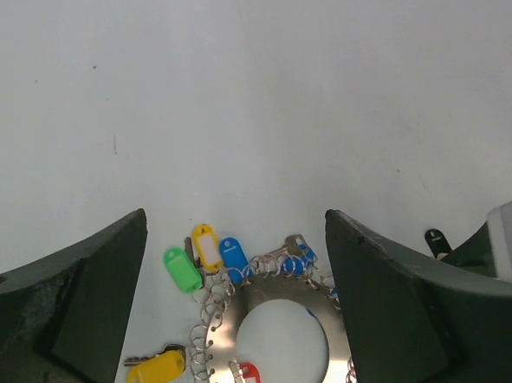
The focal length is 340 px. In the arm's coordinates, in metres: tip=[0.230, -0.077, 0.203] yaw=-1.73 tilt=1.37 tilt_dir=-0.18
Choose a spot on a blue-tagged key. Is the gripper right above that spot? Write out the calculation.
Blue-tagged key: pixel (230, 250)
Where the gripper would land: (214, 295)
Gap right in the image ≈ 0.014 m
Gap up in the image ≈ 0.043 m
Image right, in the arm's axes = (cos(yaw), sin(yaw)) = (cos(-1.73), sin(-1.73)) = (-0.159, -0.987)
Image up, in the arm's axes = (-sin(yaw), cos(yaw)) = (0.987, -0.159)
Move = gap right · image right + gap up · image up = 0.014 · (-0.159, -0.987) + 0.043 · (0.987, -0.159) = (0.040, -0.021) m
Target = tip + move = (0.230, -0.077) + (0.040, -0.021) = (0.270, -0.098) m
Distance to move = √(0.040² + (-0.021)²) = 0.045 m
Lined up (within 0.02 m)? 0.045 ≥ 0.02, so no
